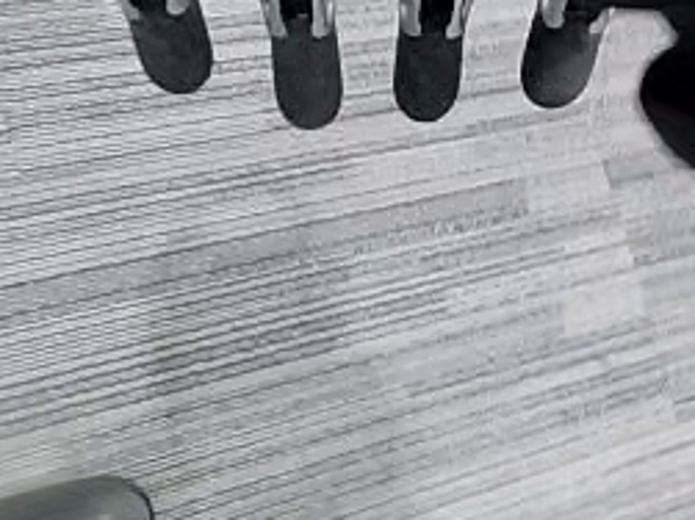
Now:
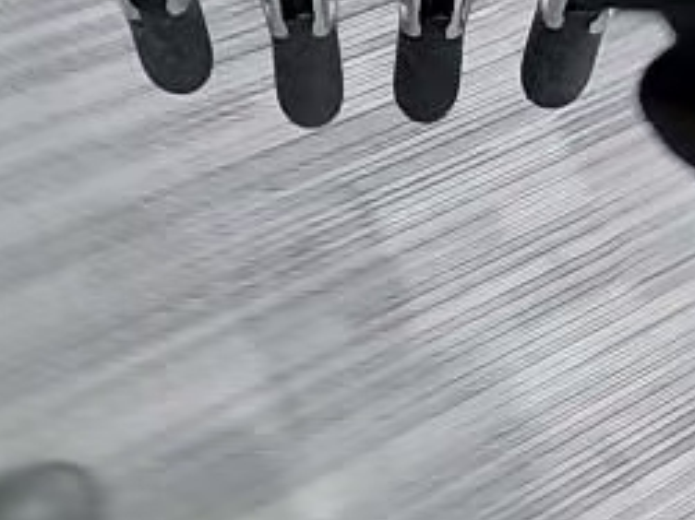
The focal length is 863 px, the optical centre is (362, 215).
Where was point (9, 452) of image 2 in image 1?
[59, 469]
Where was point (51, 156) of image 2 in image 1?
[149, 191]
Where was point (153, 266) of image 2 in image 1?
[224, 313]
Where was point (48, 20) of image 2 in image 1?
hidden
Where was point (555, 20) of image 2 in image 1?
on the gripper
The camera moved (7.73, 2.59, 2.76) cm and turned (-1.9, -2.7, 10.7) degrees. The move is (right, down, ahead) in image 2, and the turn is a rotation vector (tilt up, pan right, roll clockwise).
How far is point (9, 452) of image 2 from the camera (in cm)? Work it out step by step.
Match in image 1: (59, 469)
Lens distortion: small
With the camera's turn undone = (59, 469) rotated by (1.9, 2.7, -10.7) degrees = (155, 482)
Parallax in x = 155 − 9 = 146 px
Pixels from centre = 155 − 362 = -207 px
Depth = (focal length × move right − pixels from centre × move ahead) ÷ parallax = (863 × 7.73 − (-207) × 2.76) ÷ 146 = (6670.99 − (-571.32)) ÷ 146 = 7242.31 ÷ 146 = 49.6 cm
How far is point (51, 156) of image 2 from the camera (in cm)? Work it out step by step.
Match in image 1: (149, 191)
Lens distortion: small
With the camera's turn undone = (149, 191) rotated by (1.9, 2.7, -10.7) degrees = (188, 199)
Parallax in x = 188 − 51 = 137 px
Pixels from centre = 188 − 362 = -174 px
Depth = (focal length × move right − pixels from centre × move ahead) ÷ parallax = (863 × 7.73 − (-174) × 2.76) ÷ 137 = (6670.99 − (-480.24)) ÷ 137 = 7151.23 ÷ 137 = 52.2 cm
